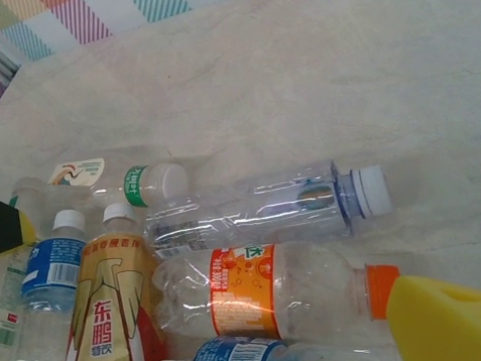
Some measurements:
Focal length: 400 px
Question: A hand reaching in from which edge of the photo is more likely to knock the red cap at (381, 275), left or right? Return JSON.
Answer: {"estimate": "right"}

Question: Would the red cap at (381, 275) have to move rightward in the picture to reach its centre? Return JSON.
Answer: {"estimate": "no"}

